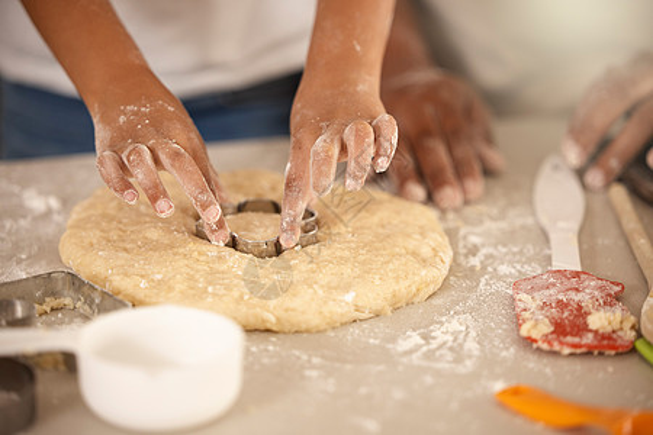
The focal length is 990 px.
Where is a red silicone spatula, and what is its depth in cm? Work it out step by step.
Location: (566, 286)
Edge pixels: (546, 158), (582, 351)
Size in the image = sqrt((582 - 546)**2 + (351 - 158)**2) = 196 px
True size ~ 12.1 cm
Depth = focal length * true size / size in the image = 990 * 12.1 / 196 = 61.1 cm
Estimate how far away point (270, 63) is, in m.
0.932
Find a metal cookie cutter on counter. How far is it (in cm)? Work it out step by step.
Location: (266, 244)
Edge pixels: (196, 226), (317, 229)
Size in the image = sqrt((317 - 196)**2 + (229 - 226)**2) = 121 px
True size ~ 7.8 cm
Depth = focal length * true size / size in the image = 990 * 7.8 / 121 = 63.8 cm
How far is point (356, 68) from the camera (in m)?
0.677
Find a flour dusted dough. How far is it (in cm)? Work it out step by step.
Location: (257, 289)
Edge pixels: (60, 251), (449, 263)
Size in the image = sqrt((449 - 60)**2 + (263 - 251)**2) = 389 px
True size ~ 24.3 cm
Depth = focal length * true size / size in the image = 990 * 24.3 / 389 = 61.8 cm
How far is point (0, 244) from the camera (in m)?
0.695
